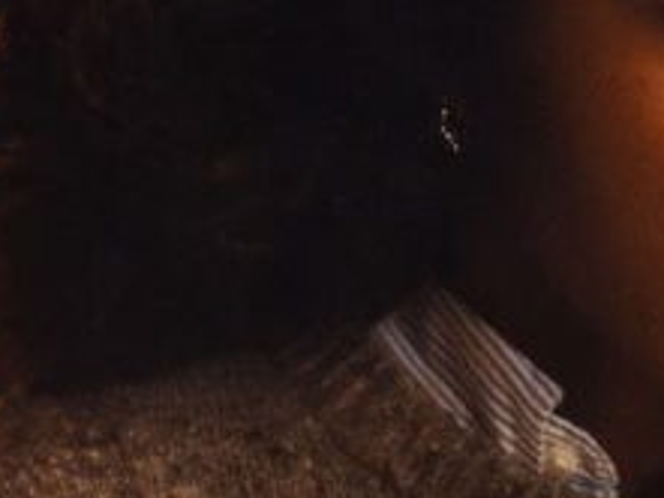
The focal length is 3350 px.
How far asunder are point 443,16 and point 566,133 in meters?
0.06

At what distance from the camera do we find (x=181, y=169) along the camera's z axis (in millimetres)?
1092

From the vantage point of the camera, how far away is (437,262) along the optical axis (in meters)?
1.12

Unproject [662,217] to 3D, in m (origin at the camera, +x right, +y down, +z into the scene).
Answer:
(0.10, -0.01, 1.00)

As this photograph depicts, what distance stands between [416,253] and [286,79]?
0.24ft

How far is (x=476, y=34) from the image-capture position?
1.05m

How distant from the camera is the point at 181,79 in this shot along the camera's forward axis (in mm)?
1079

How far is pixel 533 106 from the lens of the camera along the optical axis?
1.03 metres

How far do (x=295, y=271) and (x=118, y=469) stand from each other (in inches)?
3.8

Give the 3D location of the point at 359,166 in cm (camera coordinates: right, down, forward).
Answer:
(1, -3, 110)

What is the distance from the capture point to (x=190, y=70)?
42.5 inches

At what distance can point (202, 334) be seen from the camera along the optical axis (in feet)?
3.70

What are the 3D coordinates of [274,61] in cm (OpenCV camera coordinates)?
(-2, -6, 110)

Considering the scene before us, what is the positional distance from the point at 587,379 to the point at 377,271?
8cm

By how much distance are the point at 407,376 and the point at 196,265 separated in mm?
78

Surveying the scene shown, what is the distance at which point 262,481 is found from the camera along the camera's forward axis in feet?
3.57

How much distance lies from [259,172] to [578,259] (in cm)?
12

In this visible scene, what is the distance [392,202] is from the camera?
1097 millimetres
